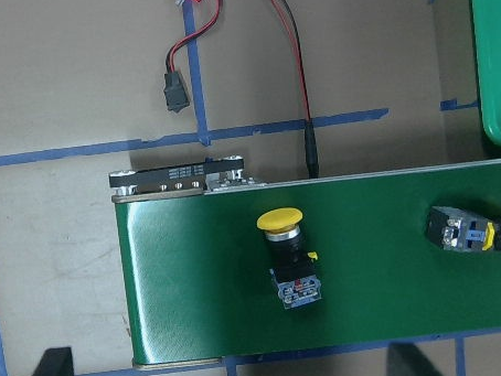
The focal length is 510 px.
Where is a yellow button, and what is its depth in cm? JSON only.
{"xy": [277, 221], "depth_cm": 44.2}
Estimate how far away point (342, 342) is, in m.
0.46
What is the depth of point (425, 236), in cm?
45.0
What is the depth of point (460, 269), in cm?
45.3
